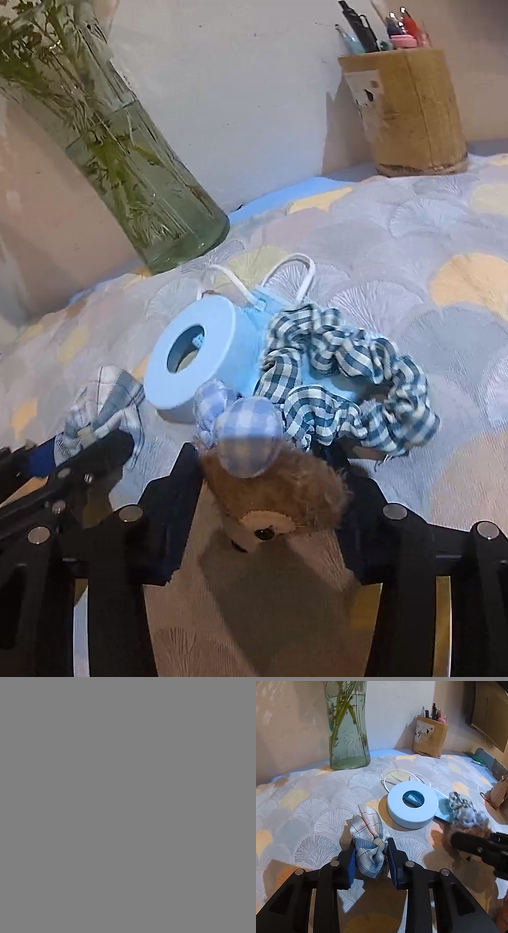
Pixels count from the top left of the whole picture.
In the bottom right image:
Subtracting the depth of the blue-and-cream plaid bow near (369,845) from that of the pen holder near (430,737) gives 16.3 centimetres.
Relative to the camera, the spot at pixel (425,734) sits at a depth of 26.8 centimetres.
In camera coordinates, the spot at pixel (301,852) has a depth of 10.8 centimetres.
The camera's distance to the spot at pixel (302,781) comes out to 19.0 centimetres.
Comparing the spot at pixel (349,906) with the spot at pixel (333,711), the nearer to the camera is the spot at pixel (349,906).
